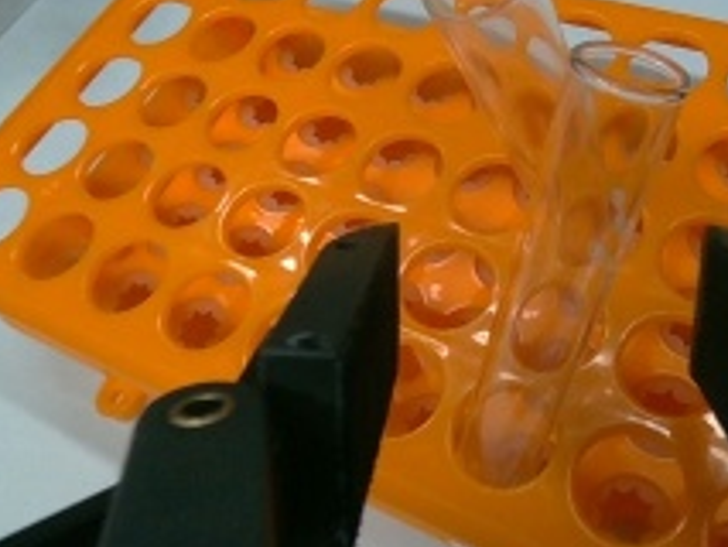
**What's the distance from my viewpoint to the spot at pixel column 589, row 459?**
Around 12.3 centimetres.

**What's the range from the camera to the spot at pixel column 52, row 46?**
Around 29.8 centimetres.

**how far the spot at pixel column 52, row 46 from the spot at pixel column 521, row 480**
Around 25.6 centimetres.

**Quick one: depth of the spot at pixel column 210, row 333?**
Around 15.8 centimetres.

**What is the distance between the spot at pixel column 675, row 364 and the spot at pixel column 589, row 459, measured point to point?**
Around 2.3 centimetres.

